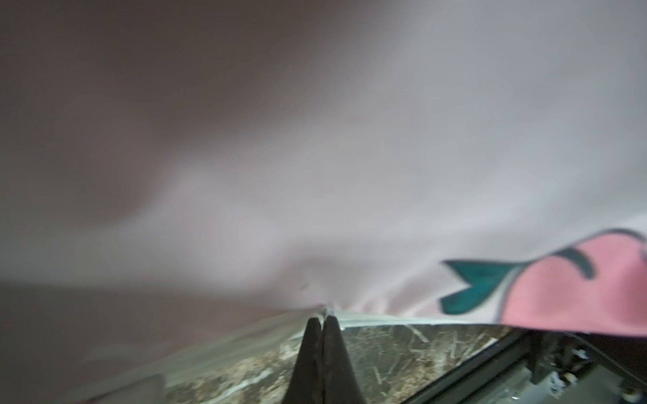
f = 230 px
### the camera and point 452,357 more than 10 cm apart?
Yes

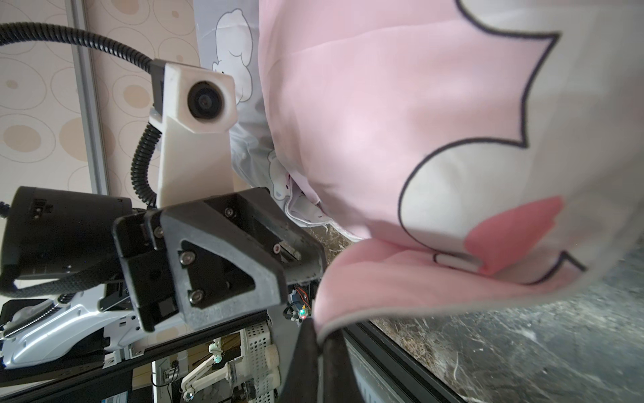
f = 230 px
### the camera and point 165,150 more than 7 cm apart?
Yes

